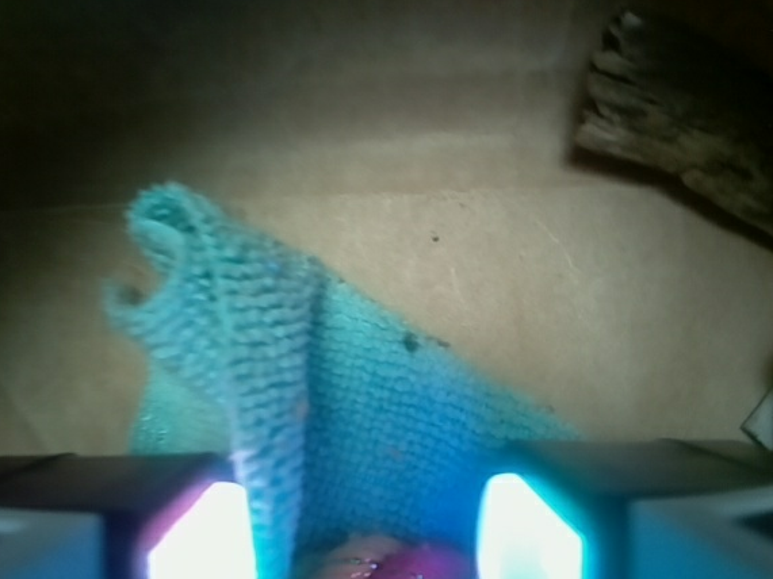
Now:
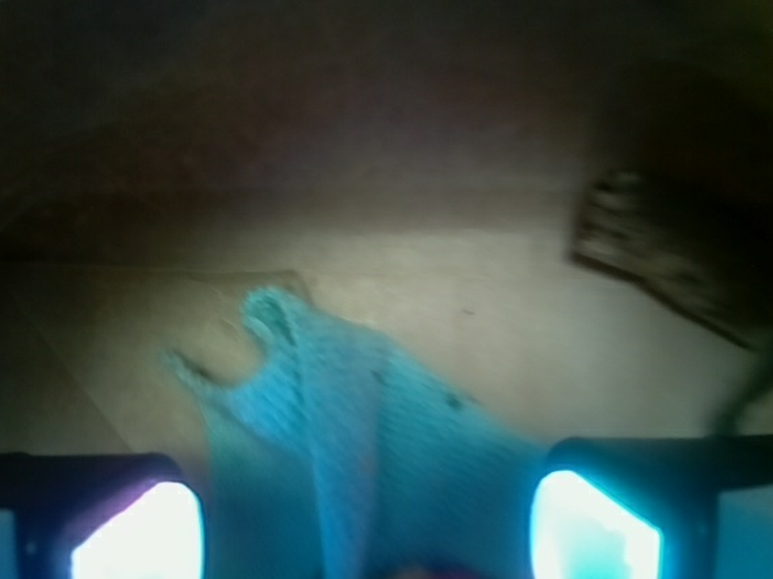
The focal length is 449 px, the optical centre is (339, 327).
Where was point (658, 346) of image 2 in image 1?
[696, 269]
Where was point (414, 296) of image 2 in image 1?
[364, 223]
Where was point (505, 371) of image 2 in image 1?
[487, 311]
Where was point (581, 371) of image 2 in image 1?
[591, 307]
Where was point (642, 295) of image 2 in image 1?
[668, 202]
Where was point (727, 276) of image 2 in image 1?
out of view
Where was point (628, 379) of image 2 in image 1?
[658, 315]
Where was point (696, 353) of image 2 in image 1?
[748, 276]
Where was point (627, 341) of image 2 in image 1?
[653, 264]
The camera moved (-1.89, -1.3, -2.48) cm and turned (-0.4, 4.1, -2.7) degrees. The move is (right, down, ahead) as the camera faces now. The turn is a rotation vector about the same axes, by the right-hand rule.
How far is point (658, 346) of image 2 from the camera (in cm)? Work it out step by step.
In image 1: (696, 269)
Lens distortion: too large to triangulate
Depth ≈ 10.6 cm
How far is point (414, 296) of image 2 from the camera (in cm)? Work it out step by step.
In image 1: (364, 223)
Lens distortion: small
With the camera's turn undone = (364, 223) rotated by (0.4, -4.1, 2.7) degrees = (337, 220)
Parallax in x = 337 - 414 = -77 px
Pixels from centre = 337 - 339 = -2 px
Depth = (focal length × move right - pixels from centre × move ahead) / parallax = (449 × (-1.89) - (-2) × (-2.48)) / (-77) = (-848.61 - 4.96) / (-77) = -853.57 / (-77) = 11.1 cm
